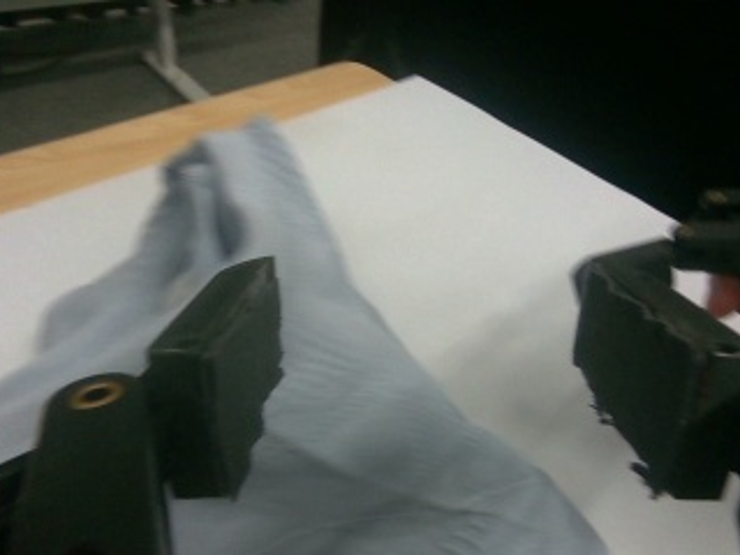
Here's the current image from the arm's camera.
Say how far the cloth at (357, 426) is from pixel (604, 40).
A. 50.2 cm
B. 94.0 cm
B
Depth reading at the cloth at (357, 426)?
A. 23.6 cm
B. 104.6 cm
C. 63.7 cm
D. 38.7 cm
A
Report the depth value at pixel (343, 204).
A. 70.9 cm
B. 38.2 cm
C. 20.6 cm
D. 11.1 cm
B
